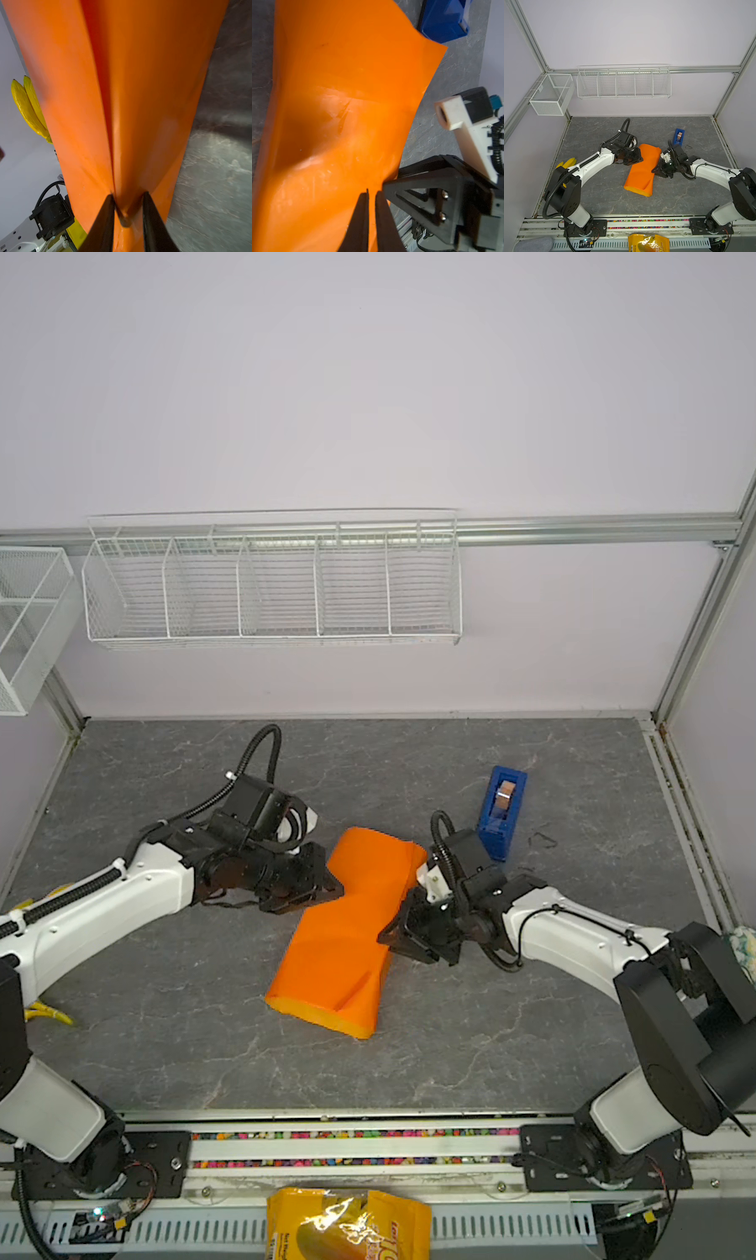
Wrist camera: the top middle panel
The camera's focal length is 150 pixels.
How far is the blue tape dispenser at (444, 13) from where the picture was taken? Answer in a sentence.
The distance between the lens and the blue tape dispenser at (444, 13) is 24 centimeters.
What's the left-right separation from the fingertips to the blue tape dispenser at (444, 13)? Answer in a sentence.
The lateral move that lines the hand up with the blue tape dispenser at (444, 13) is 12 centimeters to the right.
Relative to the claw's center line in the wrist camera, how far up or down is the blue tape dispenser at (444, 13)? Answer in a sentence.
Looking through the wrist camera, the vertical separation between the gripper's forward line and the blue tape dispenser at (444, 13) is 12 centimeters up.
